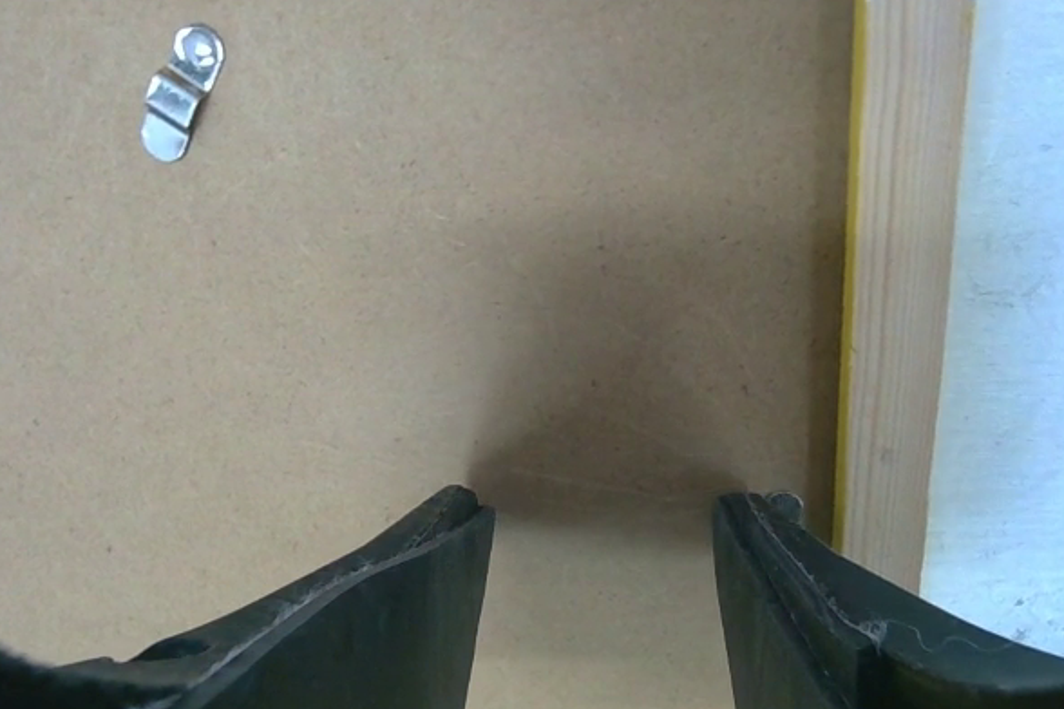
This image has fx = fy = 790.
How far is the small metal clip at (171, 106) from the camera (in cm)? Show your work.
Physical span ~ 2.4 cm
Edge pixels: (152, 154), (206, 26)
Span in the image = sqrt((206 - 152)**2 + (154 - 26)**2) = 139 px
Depth = focal length * physical span / span in the image = 790 * 2.4 / 139 = 13.6 cm
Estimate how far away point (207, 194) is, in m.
0.137
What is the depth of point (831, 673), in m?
0.076
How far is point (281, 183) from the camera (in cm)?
13.6
